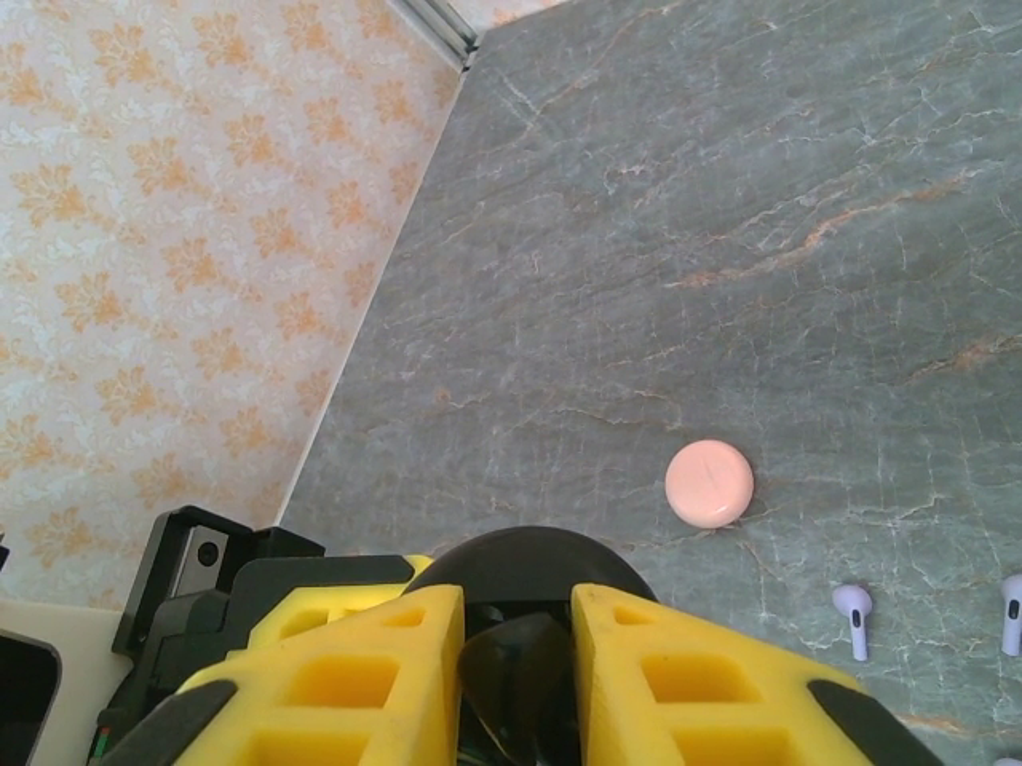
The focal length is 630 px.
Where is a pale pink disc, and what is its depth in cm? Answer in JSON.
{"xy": [708, 481], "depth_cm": 34.2}
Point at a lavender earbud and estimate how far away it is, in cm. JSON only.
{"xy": [853, 618], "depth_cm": 28.3}
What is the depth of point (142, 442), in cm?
61.8
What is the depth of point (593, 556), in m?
0.097
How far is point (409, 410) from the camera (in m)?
0.567
